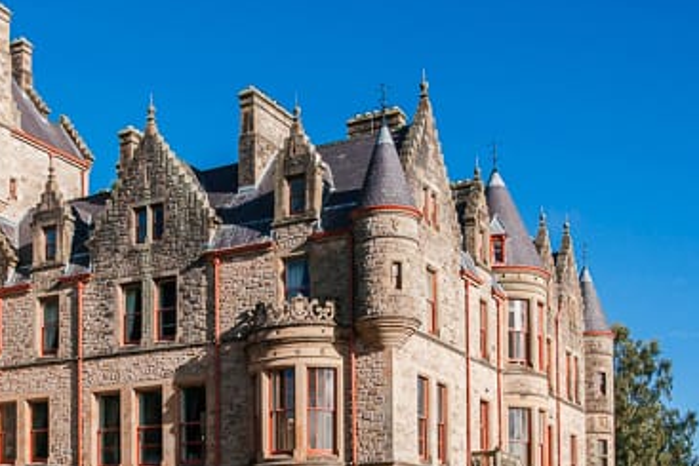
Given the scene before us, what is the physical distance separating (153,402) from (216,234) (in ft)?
17.6

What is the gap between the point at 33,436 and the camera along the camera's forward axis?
40.1m

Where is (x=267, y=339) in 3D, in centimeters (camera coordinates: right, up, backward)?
(-222, -290, -3466)

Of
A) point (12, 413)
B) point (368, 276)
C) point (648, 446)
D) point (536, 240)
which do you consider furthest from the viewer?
point (648, 446)

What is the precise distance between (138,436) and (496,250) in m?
14.2

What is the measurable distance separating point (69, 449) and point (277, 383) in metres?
8.42

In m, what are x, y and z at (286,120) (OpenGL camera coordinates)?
(-2.03, 3.59, -41.34)

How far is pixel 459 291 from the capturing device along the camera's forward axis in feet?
128

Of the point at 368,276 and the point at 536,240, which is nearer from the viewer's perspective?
the point at 368,276

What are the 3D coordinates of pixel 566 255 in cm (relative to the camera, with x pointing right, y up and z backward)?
(839, -91, -5039)

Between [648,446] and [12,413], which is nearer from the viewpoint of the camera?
[12,413]

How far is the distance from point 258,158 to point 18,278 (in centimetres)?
912

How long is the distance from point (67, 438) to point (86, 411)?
1140 millimetres

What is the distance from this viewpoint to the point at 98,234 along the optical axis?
39822 millimetres

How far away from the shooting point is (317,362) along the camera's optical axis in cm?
3431

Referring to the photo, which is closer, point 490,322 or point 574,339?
point 490,322

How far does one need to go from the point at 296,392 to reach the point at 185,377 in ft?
15.0

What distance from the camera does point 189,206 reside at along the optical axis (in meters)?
38.3

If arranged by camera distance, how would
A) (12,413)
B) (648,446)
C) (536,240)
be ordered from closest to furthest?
(12,413), (536,240), (648,446)

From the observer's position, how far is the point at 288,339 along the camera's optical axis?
3442 centimetres

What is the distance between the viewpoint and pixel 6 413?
40.6 metres

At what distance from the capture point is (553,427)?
45.4 metres

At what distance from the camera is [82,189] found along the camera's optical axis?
48.8m
